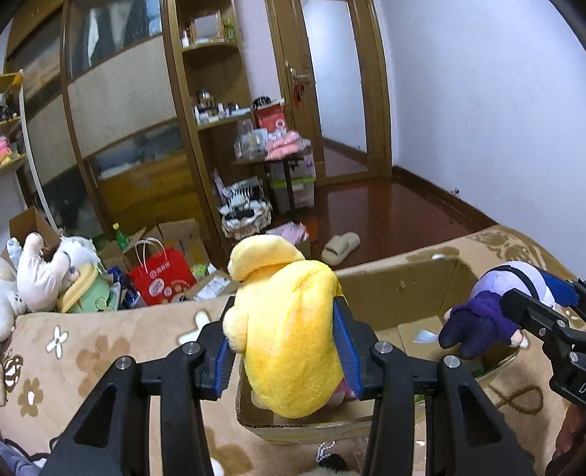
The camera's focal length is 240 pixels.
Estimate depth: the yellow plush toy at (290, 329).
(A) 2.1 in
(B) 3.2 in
(B) 3.2 in
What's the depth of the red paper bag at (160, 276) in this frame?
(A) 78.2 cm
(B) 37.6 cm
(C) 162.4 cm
(A) 78.2 cm
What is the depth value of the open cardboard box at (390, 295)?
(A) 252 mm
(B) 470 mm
(A) 252 mm
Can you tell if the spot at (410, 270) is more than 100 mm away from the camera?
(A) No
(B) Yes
(B) Yes
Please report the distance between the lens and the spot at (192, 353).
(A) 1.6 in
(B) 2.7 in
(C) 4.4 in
(B) 2.7 in
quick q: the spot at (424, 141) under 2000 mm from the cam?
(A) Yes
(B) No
(A) Yes
